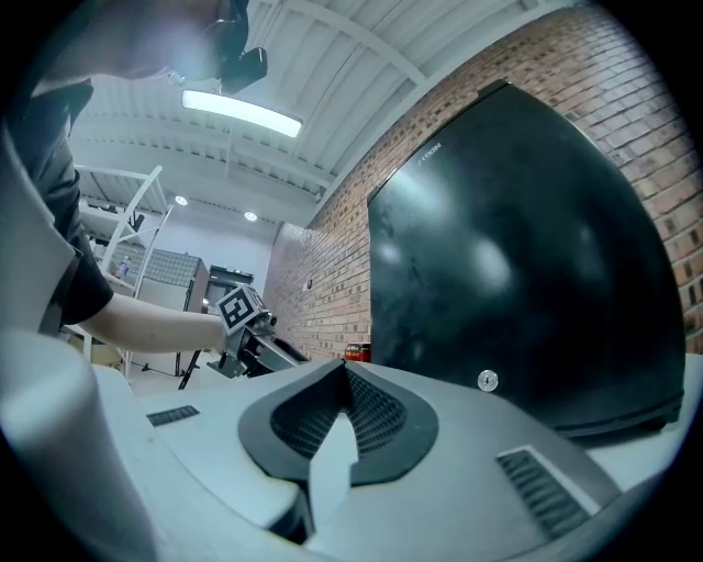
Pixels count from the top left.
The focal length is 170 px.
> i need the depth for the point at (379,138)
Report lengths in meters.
Around 1.20 meters.
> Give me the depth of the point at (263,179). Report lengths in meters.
1.94 meters.
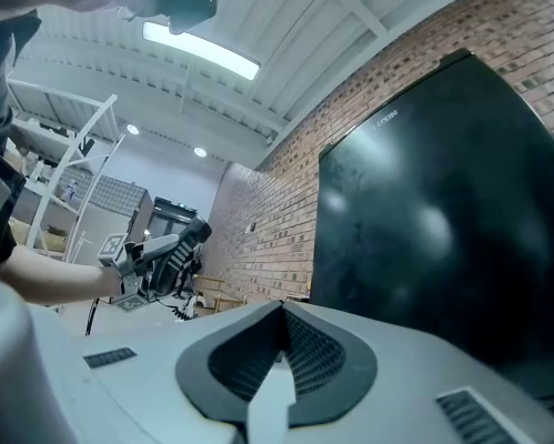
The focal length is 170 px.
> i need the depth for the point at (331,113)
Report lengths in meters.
Around 1.13 meters.
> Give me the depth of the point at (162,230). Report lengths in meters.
5.46 meters.
